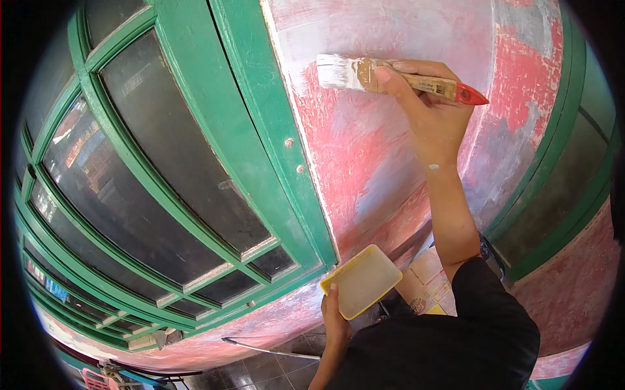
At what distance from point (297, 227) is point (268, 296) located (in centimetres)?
29.2

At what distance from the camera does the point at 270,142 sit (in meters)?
0.250

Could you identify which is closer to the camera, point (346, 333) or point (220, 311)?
point (346, 333)

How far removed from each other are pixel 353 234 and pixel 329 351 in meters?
0.311

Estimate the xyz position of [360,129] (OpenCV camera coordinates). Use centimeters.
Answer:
(6.5, -10.8, 31.2)

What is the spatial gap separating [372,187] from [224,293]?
0.472m

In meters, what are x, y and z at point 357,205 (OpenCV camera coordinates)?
(0.083, 0.023, 0.451)

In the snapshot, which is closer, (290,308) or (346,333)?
(346,333)

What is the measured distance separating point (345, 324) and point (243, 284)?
279 mm

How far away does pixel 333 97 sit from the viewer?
25.0 centimetres

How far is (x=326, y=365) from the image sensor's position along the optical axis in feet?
1.039

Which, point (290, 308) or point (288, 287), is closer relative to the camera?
point (288, 287)

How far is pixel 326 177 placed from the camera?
0.339 meters

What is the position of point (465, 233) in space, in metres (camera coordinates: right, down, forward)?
(0.233, 0.062, 0.258)

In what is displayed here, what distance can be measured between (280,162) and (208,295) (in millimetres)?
422

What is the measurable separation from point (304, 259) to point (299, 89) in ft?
1.383

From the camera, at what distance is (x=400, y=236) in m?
0.780

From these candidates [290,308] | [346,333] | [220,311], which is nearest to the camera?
[346,333]

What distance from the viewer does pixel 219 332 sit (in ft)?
1.805

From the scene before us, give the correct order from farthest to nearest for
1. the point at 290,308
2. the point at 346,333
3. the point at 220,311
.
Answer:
1. the point at 290,308
2. the point at 220,311
3. the point at 346,333

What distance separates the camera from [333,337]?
0.336 m

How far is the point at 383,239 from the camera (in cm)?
68.3

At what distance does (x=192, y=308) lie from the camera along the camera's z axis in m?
0.418
